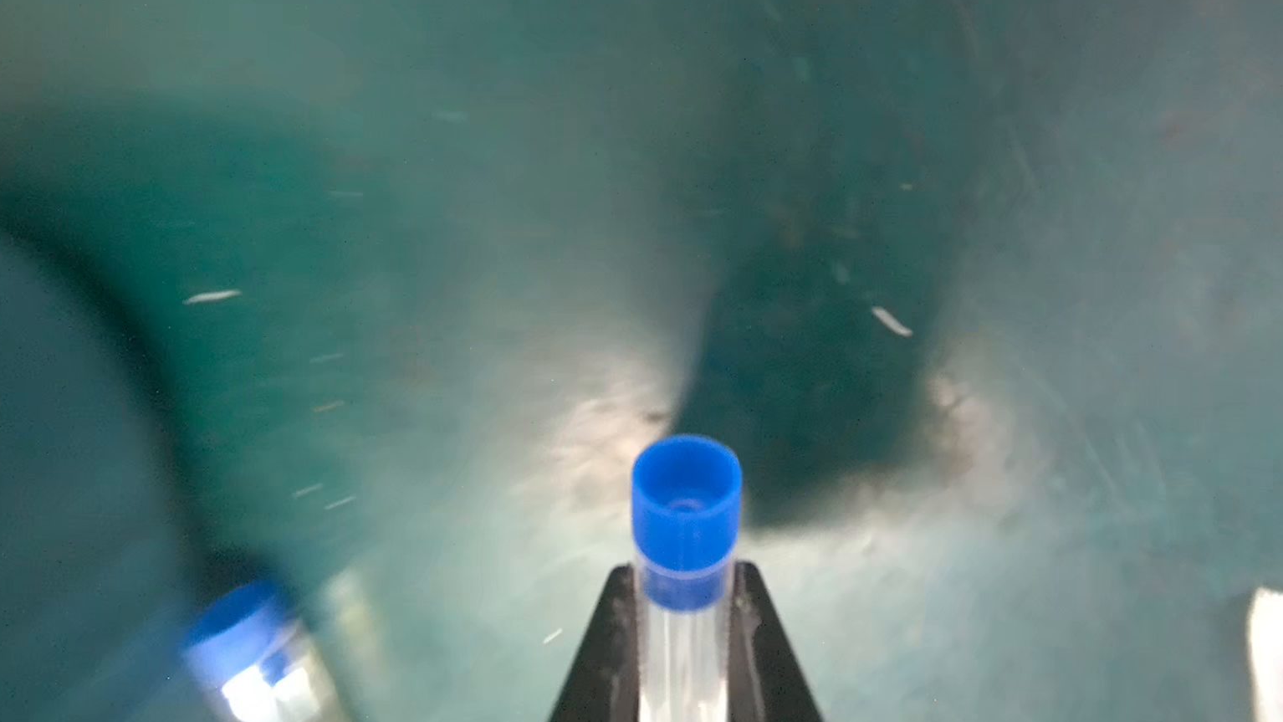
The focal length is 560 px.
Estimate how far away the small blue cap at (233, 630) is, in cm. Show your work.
Physical size ≈ 1.6 cm
Edge pixels: (216, 601), (254, 664)
Size in the image = √((254 - 216)² + (664 - 601)²) = 74 px
Depth = focal length · physical size / size in the image = 560 · 1.6 / 74 = 12.1 cm
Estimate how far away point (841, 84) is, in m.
0.08
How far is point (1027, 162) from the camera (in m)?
0.08
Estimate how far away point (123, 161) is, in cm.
10.7
